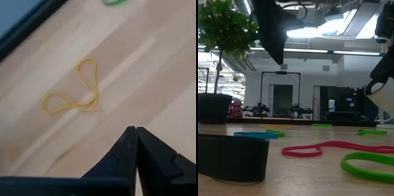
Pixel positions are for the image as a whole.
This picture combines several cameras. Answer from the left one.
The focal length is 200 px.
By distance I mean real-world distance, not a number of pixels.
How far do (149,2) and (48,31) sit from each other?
168 millimetres

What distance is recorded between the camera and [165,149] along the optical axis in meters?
0.07

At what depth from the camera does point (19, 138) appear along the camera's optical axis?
1.019 ft

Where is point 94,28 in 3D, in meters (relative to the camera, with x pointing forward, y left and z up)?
(0.318, 0.004, 0.110)

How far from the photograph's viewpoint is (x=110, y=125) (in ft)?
0.93

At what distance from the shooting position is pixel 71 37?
0.32 meters

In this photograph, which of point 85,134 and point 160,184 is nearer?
point 160,184

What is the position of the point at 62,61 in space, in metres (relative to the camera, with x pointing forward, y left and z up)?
(0.319, 0.055, 0.057)

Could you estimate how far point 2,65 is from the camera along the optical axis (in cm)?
34.3

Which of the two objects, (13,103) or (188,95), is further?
(13,103)

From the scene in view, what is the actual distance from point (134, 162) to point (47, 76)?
0.28 metres

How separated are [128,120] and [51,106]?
0.386ft

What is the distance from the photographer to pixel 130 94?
28.5cm

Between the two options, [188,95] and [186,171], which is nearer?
[186,171]

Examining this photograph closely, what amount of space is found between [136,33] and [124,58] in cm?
4.4

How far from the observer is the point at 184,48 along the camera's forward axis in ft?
0.92

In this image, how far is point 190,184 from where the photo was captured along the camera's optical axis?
0.04 m

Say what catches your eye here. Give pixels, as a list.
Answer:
- yellow band (95,96)
